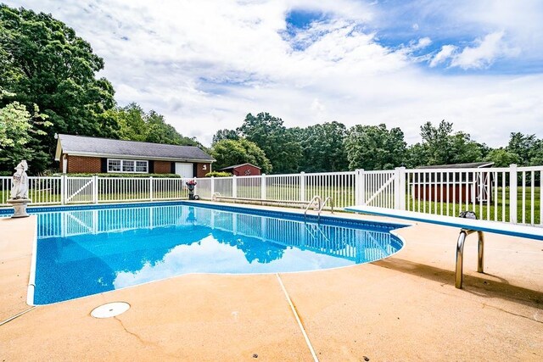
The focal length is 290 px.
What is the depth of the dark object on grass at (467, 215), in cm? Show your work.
Edge pixels: (459, 214), (476, 216)
Physical span ≈ 26.2 cm
Apparent span = √((476 − 459)² + (216 − 214)²) = 17 px
Depth = focal length × physical span / apparent span = 290 × 26.2 / 17 = 446.9 cm
